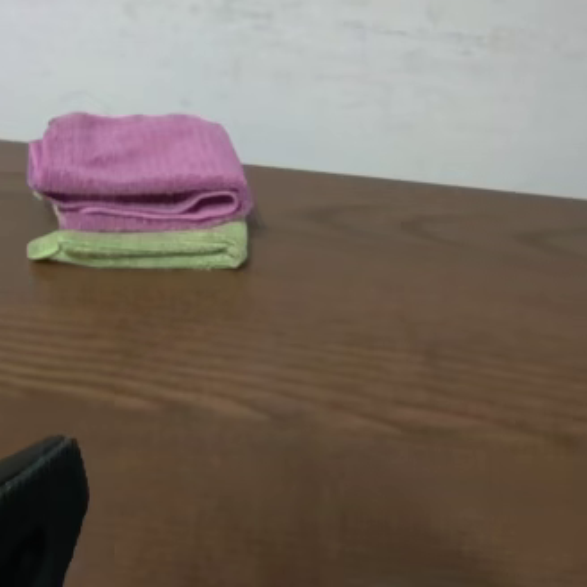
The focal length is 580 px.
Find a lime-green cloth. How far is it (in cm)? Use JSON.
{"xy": [203, 247], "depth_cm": 43.9}
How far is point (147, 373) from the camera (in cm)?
34.6
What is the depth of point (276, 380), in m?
0.35
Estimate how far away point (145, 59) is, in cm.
58.1
